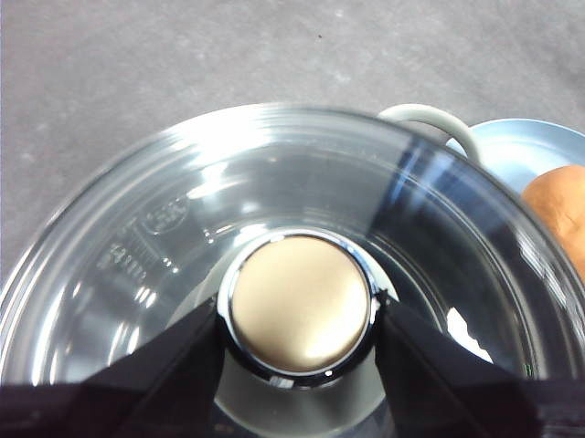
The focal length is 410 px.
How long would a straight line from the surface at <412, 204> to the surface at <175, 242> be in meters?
0.128m
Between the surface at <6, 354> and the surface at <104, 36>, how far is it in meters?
0.371m
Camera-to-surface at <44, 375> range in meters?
0.176m
